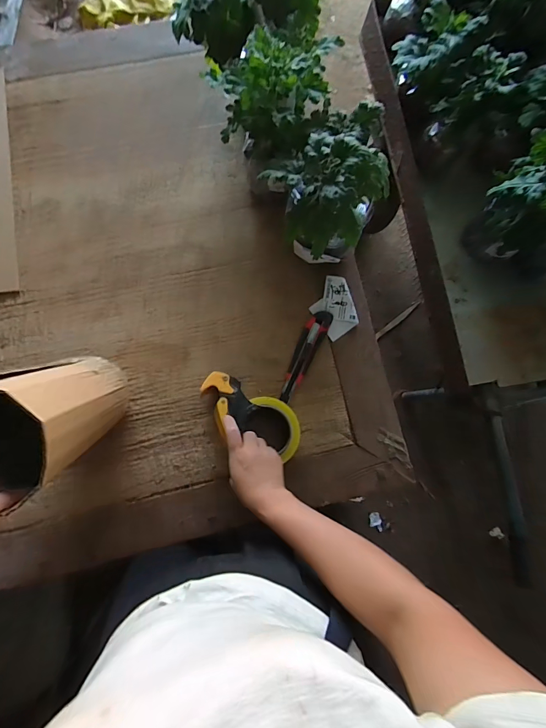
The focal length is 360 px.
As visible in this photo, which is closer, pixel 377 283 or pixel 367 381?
pixel 367 381

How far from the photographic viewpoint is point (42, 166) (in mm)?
671

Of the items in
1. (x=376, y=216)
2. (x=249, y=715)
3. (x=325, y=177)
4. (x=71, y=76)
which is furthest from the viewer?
(x=376, y=216)

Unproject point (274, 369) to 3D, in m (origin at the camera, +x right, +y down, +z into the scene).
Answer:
(0.003, 0.009, 0.643)

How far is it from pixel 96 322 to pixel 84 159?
0.312 m

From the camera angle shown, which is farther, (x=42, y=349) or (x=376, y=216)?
(x=376, y=216)

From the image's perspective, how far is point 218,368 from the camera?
64.0cm

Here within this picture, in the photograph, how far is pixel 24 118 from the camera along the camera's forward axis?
2.219 ft

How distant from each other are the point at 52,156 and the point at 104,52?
0.768ft

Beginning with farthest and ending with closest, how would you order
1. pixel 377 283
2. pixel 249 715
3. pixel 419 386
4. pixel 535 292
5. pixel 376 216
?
pixel 377 283
pixel 419 386
pixel 376 216
pixel 535 292
pixel 249 715

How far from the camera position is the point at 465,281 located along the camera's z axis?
880 mm

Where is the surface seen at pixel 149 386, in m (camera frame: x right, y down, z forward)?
(-0.217, 0.040, 0.636)

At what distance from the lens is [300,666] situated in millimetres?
193

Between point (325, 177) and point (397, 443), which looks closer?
point (325, 177)

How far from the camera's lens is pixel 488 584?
1363 millimetres

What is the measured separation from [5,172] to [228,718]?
85.8 cm

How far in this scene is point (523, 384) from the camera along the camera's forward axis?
0.929 m

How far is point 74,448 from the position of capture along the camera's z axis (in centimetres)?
38.3

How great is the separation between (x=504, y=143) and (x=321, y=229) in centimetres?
89.4

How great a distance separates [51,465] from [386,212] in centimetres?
110.7

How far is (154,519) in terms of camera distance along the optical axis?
614mm

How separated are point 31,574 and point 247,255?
2.150ft

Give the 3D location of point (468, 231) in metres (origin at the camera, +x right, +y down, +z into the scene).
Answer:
(0.465, -0.317, 0.859)
